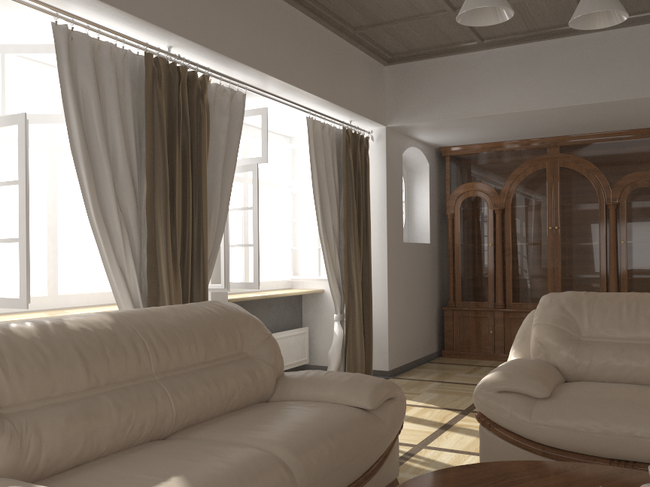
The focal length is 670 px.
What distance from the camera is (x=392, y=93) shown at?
6129mm

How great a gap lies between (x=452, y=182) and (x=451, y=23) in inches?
94.5

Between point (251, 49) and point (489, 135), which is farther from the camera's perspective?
point (489, 135)

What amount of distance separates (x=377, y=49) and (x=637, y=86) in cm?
207

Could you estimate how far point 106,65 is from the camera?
3.34m

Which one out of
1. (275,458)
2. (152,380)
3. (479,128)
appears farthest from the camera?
(479,128)

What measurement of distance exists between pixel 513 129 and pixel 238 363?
4.42 meters

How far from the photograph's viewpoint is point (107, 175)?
329 cm

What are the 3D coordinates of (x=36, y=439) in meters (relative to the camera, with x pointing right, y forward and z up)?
(-0.83, 1.89, -0.57)

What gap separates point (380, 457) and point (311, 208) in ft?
12.6

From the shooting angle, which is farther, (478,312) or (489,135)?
(478,312)

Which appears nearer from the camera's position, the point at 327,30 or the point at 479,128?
the point at 327,30

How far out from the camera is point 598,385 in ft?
10.5

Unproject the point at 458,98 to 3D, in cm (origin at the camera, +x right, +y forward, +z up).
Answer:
(115, 585, 126)

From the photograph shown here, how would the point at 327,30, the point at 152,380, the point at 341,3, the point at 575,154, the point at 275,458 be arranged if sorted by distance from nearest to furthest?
the point at 275,458 → the point at 152,380 → the point at 341,3 → the point at 327,30 → the point at 575,154

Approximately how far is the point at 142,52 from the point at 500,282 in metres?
4.57

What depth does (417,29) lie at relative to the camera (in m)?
5.33

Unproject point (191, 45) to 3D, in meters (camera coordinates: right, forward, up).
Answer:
(-0.75, 3.73, 1.11)

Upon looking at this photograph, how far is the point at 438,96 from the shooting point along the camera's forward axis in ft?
19.4

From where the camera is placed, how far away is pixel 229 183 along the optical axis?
4.23 m

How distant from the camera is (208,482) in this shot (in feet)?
6.19

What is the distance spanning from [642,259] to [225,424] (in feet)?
17.2

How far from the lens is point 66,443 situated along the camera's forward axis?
198 centimetres
